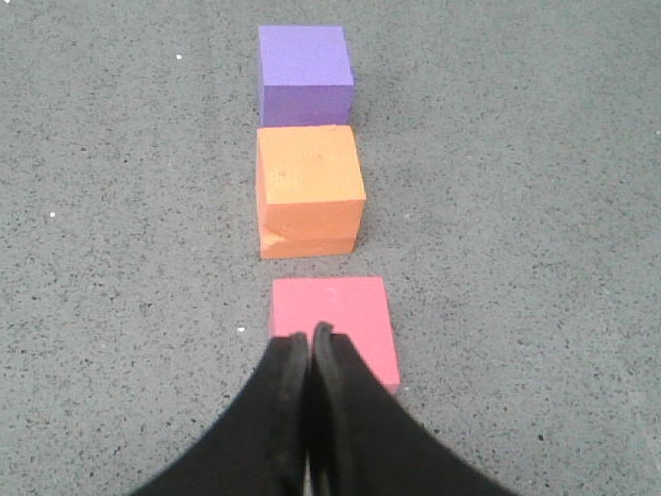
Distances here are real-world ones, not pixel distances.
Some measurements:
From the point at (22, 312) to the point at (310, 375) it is 0.30 meters.
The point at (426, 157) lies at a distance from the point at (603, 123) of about 0.16 meters.
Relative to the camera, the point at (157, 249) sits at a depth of 0.38 meters.
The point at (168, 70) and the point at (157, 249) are 0.17 meters apart.
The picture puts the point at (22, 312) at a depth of 0.35 meters.
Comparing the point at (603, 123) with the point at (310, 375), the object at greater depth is the point at (603, 123).
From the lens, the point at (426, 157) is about 0.45 meters away.
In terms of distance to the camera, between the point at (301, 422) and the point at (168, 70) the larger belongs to the point at (168, 70).
